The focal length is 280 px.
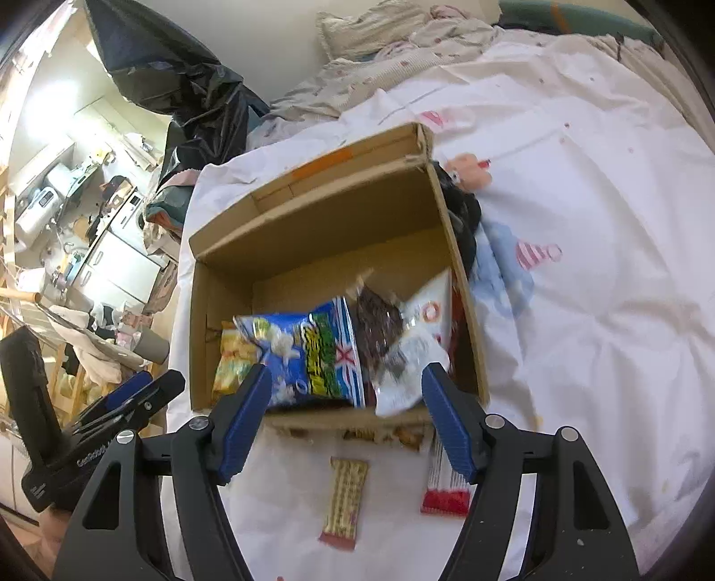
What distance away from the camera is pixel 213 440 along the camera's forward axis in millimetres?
68

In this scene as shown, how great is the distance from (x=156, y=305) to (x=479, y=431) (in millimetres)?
2669

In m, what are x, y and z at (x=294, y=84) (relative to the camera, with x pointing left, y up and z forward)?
(0.289, 1.177, 1.170)

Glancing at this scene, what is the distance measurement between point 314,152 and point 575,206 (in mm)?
612

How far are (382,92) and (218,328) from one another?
29.29 inches

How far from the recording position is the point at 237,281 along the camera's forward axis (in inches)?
13.94

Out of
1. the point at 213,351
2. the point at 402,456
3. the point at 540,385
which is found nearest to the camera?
the point at 540,385

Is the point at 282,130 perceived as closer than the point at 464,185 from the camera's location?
No

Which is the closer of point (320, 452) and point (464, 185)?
point (320, 452)

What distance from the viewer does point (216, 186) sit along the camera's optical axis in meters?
0.587

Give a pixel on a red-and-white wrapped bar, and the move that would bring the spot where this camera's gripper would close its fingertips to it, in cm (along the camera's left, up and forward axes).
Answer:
[444,485], offset (-7.7, -11.4, 4.4)

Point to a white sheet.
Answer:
(603, 313)

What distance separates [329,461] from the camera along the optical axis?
0.241 m

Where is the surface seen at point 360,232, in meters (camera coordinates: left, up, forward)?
(-0.014, 0.068, 0.282)

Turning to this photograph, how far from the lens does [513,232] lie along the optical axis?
0.257 metres

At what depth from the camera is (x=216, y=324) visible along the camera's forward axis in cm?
30.5

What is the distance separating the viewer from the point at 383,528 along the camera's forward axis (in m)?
0.179

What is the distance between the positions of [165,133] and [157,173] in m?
2.946

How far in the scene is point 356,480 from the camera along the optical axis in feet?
0.709
